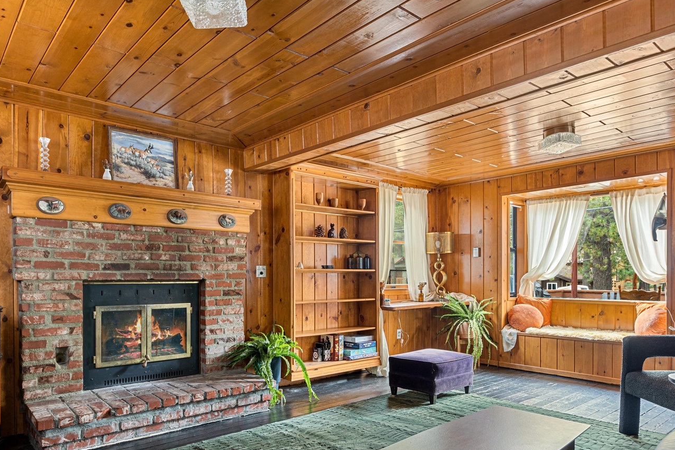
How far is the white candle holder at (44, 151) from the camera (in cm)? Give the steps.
Opposite edges: (44, 136), (44, 171)
True size ~ 25.4 cm
Size in the image = 171 - 136 = 35 px
Focal length ~ 450 px
Distance = focal length * true size / size in the image = 450 * 25.4 / 35 = 326.6 cm
